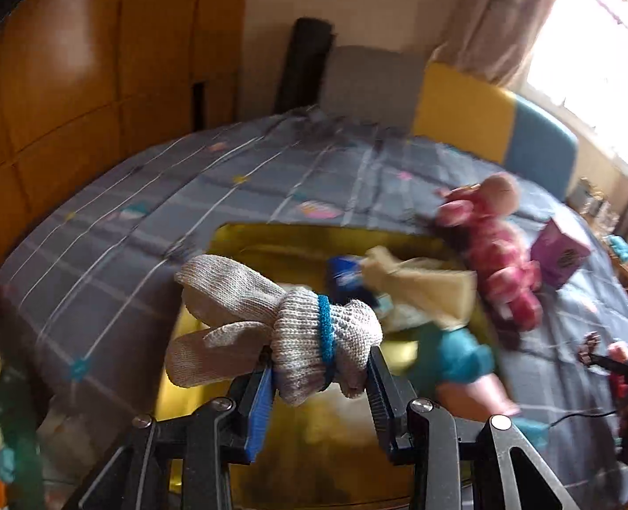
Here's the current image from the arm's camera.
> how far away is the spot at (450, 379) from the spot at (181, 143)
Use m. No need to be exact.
0.79m.
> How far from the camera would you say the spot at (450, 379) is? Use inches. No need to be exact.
7in.
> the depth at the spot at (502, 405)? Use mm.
130mm.
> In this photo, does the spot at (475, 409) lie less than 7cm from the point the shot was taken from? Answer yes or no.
No.
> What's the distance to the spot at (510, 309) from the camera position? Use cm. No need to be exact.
27cm.
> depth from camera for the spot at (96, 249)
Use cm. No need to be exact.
32cm.
